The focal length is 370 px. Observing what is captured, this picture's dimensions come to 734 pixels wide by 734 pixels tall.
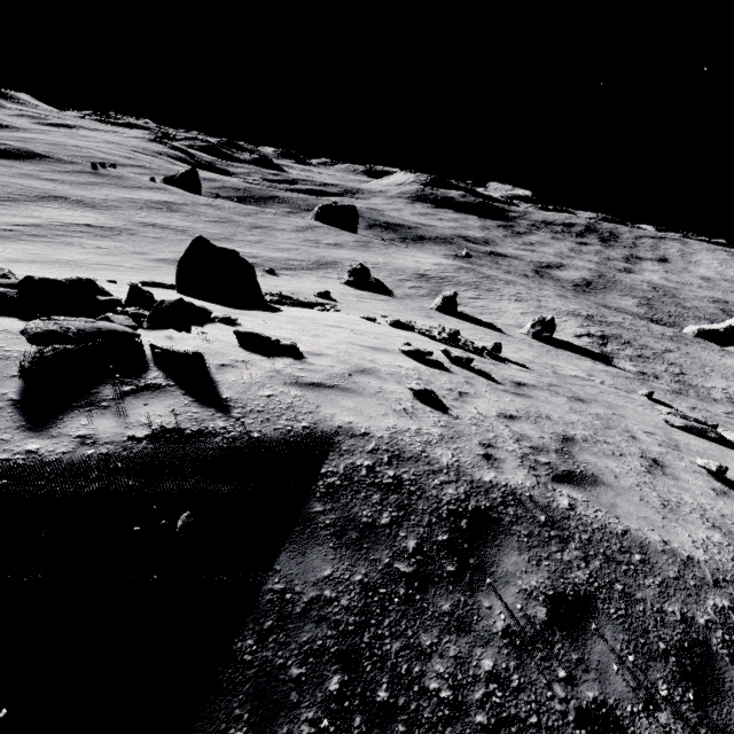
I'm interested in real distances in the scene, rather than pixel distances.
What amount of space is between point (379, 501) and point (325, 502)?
0.59 metres

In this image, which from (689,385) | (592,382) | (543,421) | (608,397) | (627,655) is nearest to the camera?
(627,655)

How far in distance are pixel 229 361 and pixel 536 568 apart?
4.94 metres

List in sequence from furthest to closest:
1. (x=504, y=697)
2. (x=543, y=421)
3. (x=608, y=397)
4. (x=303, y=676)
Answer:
(x=608, y=397) > (x=543, y=421) > (x=504, y=697) > (x=303, y=676)

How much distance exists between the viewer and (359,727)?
2.41 metres

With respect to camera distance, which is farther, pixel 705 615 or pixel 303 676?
pixel 705 615

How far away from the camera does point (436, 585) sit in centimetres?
332

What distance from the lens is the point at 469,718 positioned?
2.59 metres

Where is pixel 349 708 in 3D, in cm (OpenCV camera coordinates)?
(-12, 230, 248)

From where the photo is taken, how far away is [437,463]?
4.62 metres

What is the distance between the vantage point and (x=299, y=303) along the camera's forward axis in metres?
18.9

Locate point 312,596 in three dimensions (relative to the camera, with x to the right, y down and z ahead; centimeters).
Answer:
(-44, 187, 299)

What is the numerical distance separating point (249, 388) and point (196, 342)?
200 cm

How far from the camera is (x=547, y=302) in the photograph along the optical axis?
50.3 metres

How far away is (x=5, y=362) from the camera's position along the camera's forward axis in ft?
13.7

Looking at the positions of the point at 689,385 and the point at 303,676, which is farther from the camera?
the point at 689,385

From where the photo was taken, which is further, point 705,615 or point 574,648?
point 705,615

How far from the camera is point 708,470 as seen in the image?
314 inches

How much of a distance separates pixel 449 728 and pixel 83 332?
554 cm

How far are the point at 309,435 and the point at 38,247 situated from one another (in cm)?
4340

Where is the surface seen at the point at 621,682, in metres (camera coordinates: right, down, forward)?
(2.10, 2.61, 3.03)

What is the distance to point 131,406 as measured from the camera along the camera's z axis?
4.01 meters

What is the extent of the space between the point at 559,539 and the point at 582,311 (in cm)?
5347
